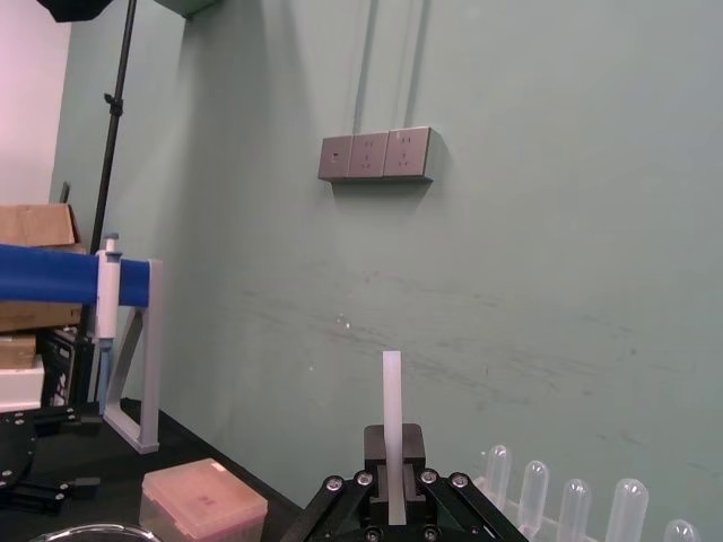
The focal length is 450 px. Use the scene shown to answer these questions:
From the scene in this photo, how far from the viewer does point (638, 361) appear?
22.60 inches

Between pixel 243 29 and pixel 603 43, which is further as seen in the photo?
pixel 243 29

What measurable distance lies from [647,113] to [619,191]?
106mm

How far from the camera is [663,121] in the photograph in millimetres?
575

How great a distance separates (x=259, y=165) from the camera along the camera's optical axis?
44.67 inches

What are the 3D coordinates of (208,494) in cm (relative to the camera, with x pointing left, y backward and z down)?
(16.6, -46.6, 22.8)

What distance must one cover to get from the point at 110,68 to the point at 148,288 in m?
1.72

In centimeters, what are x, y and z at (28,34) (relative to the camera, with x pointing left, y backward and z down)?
(164.0, -215.1, -118.8)

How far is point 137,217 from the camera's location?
158.0cm

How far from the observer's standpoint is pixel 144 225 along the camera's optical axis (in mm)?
1541

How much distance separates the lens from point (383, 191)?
86.6 centimetres

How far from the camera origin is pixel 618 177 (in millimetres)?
604

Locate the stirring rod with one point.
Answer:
(390, 417)

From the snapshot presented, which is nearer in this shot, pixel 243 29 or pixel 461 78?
pixel 461 78

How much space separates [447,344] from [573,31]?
52.0cm

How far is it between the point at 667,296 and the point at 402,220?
43.6 centimetres

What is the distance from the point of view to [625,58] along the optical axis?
0.61m
